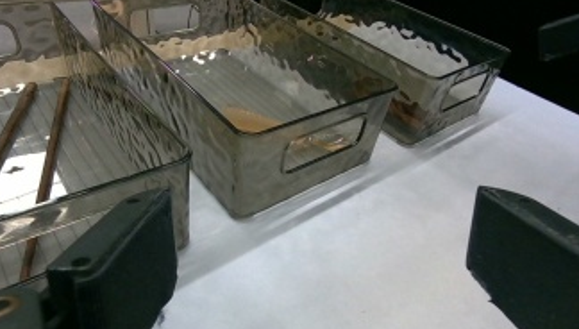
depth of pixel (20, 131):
322 mm
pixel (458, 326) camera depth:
236 mm
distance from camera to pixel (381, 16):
536 mm
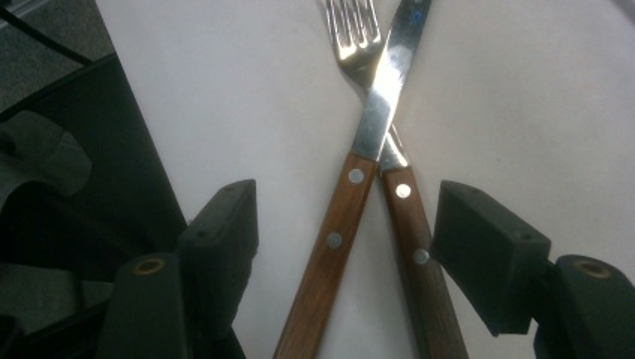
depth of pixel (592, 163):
138 mm
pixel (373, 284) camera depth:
139 mm
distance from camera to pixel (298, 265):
144 mm
